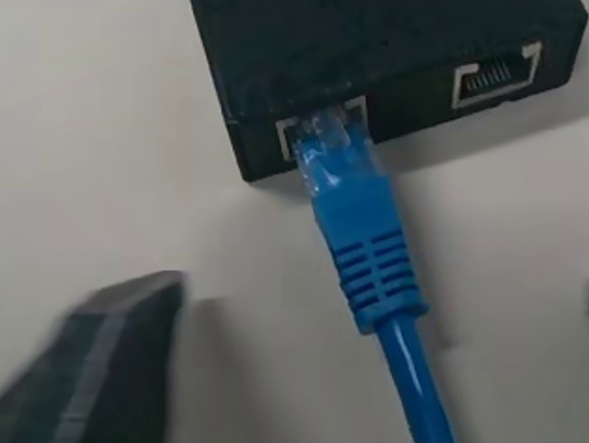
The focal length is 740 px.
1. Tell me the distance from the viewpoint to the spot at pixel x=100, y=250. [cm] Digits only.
11.4
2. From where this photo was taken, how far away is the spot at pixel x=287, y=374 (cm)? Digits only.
10.5
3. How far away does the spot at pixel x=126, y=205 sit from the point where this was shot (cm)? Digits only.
11.7
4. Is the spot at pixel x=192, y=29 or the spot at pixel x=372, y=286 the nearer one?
spot at pixel x=372, y=286
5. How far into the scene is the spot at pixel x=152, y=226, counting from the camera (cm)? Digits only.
11.5
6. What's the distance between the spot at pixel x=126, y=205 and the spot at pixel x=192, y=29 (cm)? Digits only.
3.4
